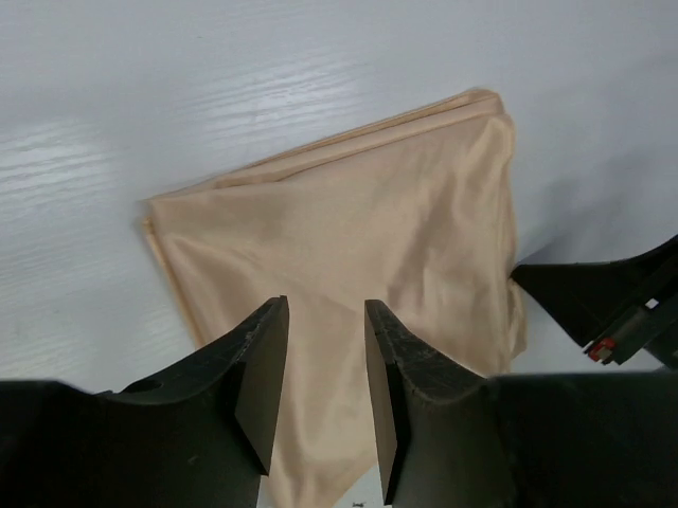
By how much, and which way, is the cloth at pixel (x=389, y=211) off to the side of the gripper? I need it in cm.
Answer:
3.9 cm to the right
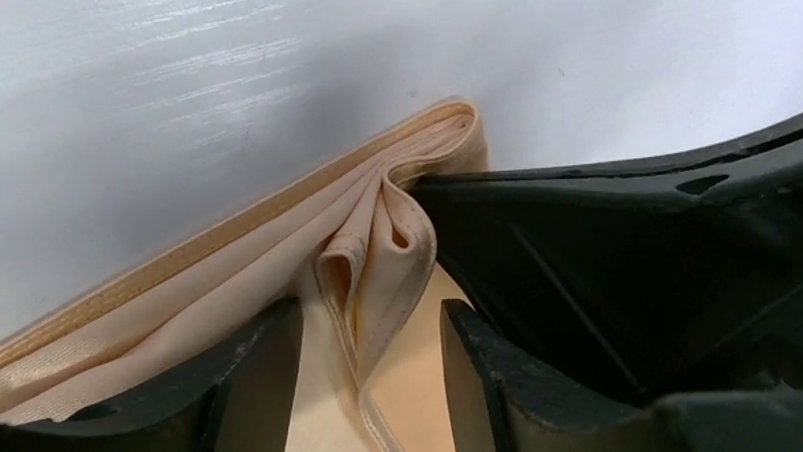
By how much, and which way, is the cloth at pixel (x=342, y=239) off to the side of the gripper? I need it in cm.
Answer:
0.7 cm to the left
